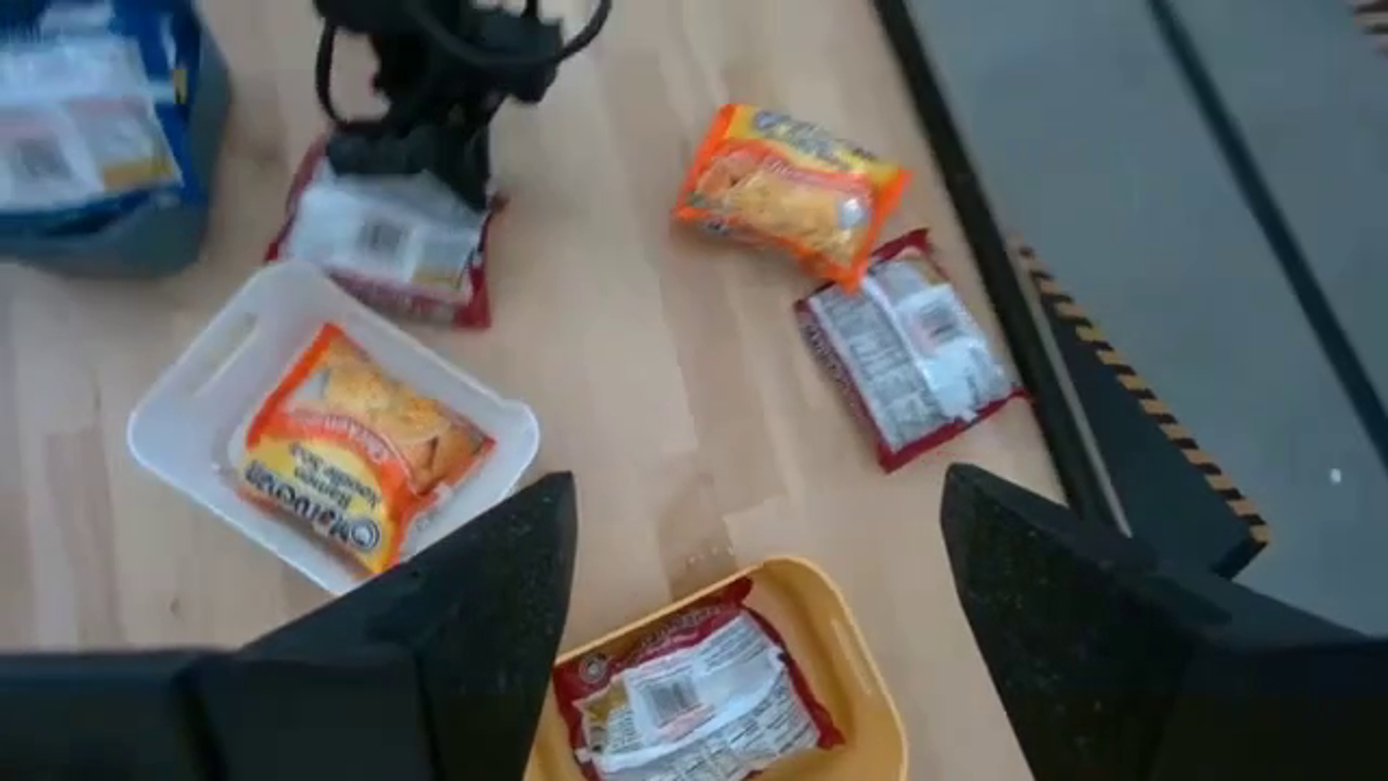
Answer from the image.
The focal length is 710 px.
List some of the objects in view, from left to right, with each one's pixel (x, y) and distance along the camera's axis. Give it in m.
1. white plastic container: [185, 428], 0.409 m
2. orange snack packet: [343, 447], 0.415 m
3. red and white packet: [410, 248], 0.467 m
4. red and white packet: [712, 690], 0.404 m
5. orange snack packet: [764, 176], 0.494 m
6. yellow plastic container: [810, 612], 0.441 m
7. red and white packet: [905, 354], 0.476 m

